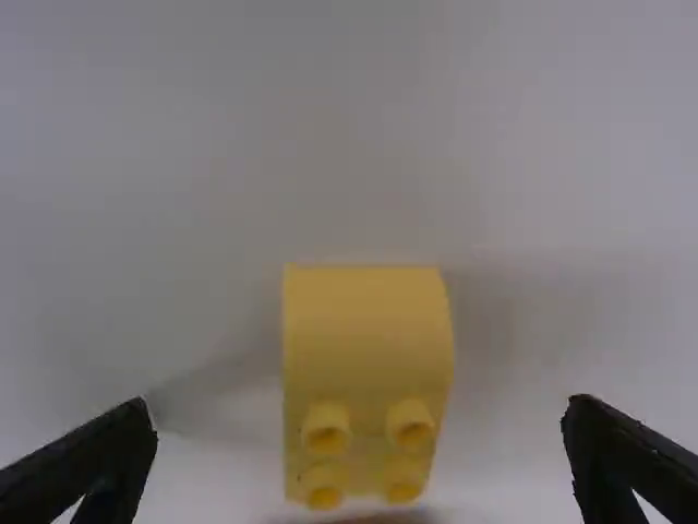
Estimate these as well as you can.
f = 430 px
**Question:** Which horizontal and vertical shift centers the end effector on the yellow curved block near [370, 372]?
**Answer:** Right: 0.2cm, then up: 2.2cm.

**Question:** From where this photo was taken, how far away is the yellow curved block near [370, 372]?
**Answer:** 7.6cm.

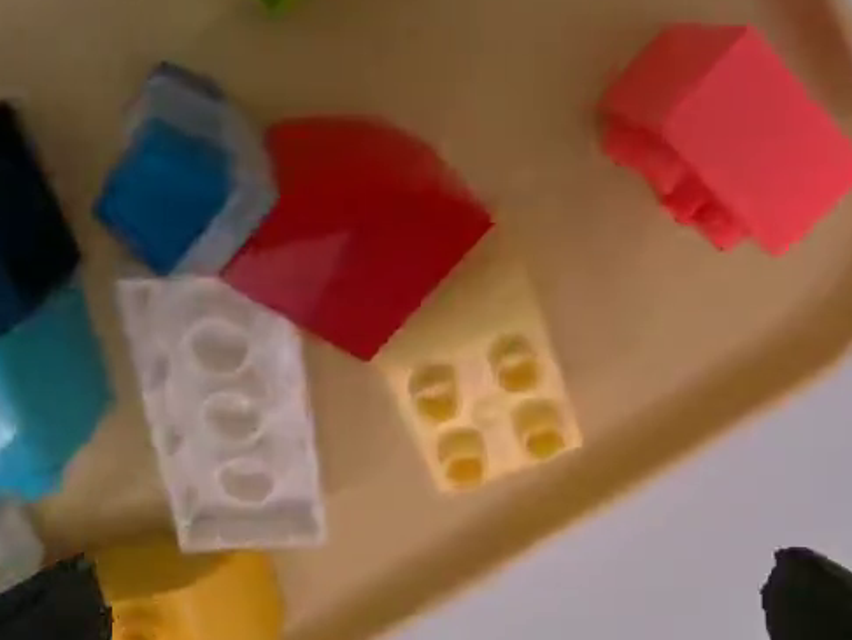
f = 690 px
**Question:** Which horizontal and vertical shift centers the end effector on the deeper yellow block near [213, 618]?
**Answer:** Left: 5.3cm, then down: 5.6cm.

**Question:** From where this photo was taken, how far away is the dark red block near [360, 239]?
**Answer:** 10.8cm.

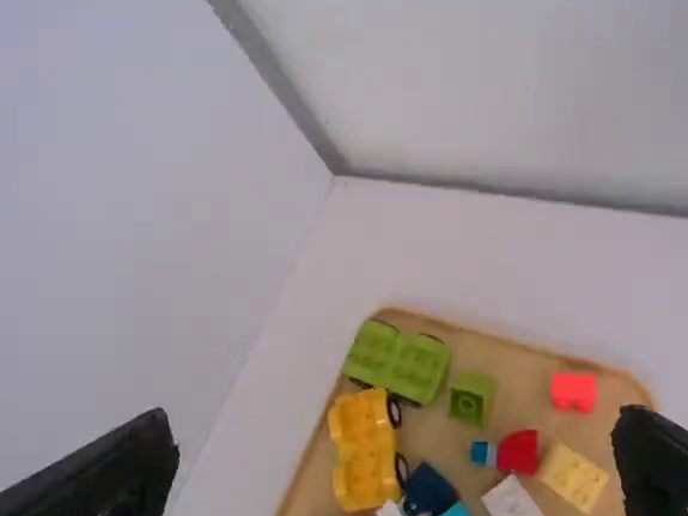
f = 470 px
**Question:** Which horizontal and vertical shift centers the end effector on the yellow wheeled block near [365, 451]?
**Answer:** Left: 2.4cm, then down: 24.7cm.

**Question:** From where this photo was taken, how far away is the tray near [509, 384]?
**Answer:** 40.5cm.

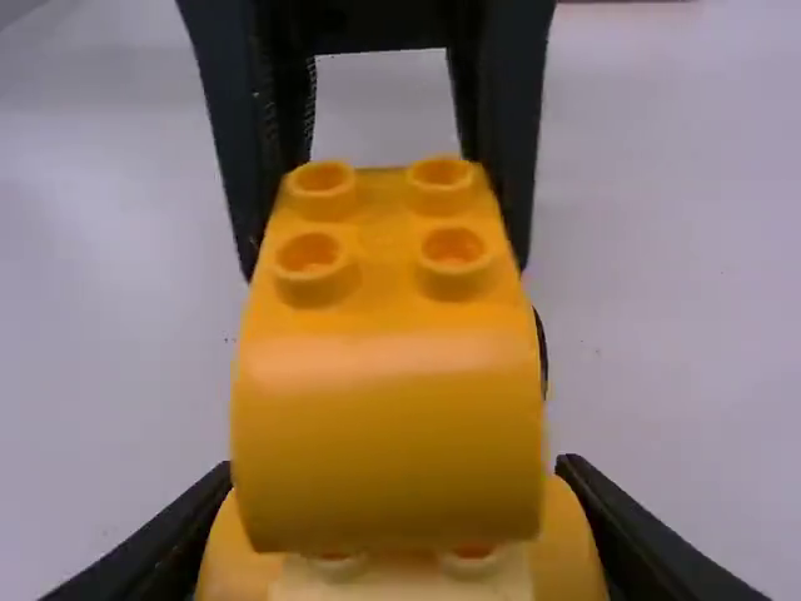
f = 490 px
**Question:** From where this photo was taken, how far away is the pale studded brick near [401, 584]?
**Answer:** 5.9cm.

